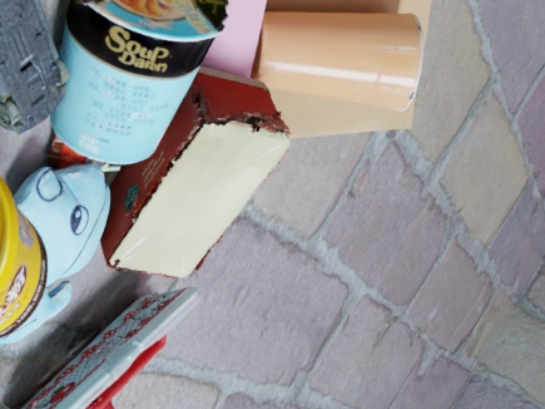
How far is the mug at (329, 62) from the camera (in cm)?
90.3
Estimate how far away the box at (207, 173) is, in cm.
86.9
